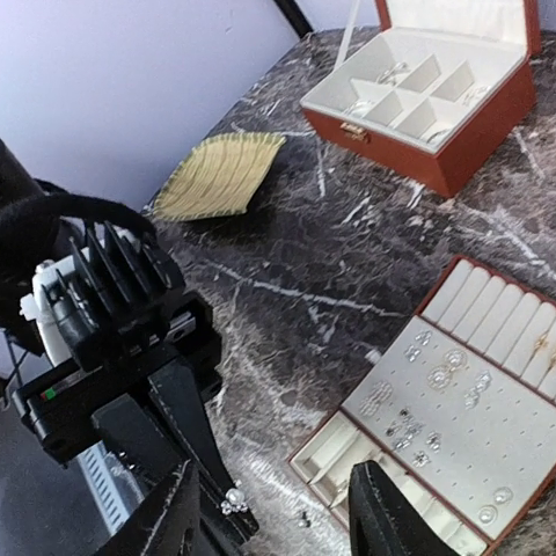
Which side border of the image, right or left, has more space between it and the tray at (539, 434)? left
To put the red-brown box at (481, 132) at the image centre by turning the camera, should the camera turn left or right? right
